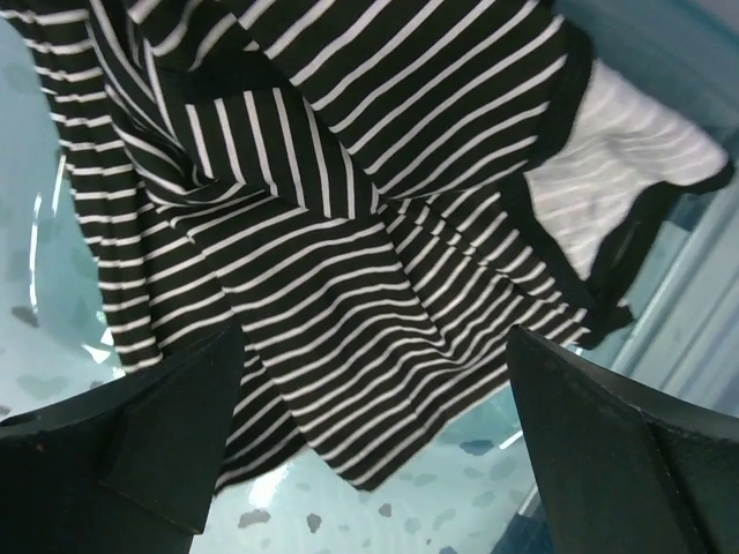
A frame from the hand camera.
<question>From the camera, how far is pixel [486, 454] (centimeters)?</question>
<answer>Around 28.1 centimeters</answer>
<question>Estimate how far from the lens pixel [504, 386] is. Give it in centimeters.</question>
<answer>Around 24.7 centimeters</answer>
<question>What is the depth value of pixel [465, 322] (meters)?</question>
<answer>Around 0.232 meters</answer>
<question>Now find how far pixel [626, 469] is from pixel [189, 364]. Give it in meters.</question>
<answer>Around 0.094 meters</answer>
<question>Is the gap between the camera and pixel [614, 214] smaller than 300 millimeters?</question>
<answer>Yes</answer>
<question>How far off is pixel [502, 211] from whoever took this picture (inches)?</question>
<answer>Around 8.2 inches</answer>
